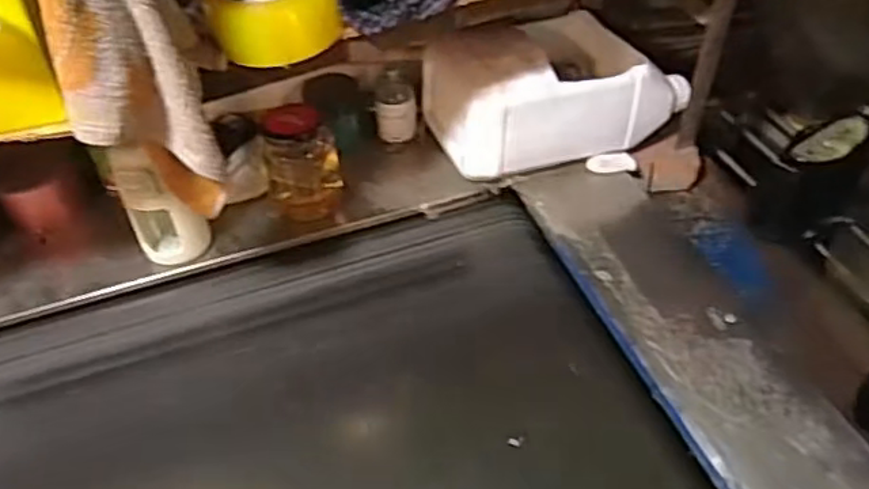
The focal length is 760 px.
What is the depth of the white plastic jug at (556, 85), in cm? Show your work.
Opposite edges: (429, 131), (683, 77)
Real size ~ 31.9 cm
Apparent size = sqrt((683 - 429)**2 + (131 - 77)**2) = 260 px
Depth = focal length * real size / apparent size = 760 * 31.9 / 260 = 93.2 cm
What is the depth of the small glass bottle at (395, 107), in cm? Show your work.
Opposite edges: (390, 69), (400, 145)
Real size ~ 9.7 cm
Apparent size = sqrt((400 - 390)**2 + (145 - 69)**2) = 77 px
Depth = focal length * real size / apparent size = 760 * 9.7 / 77 = 95.7 cm
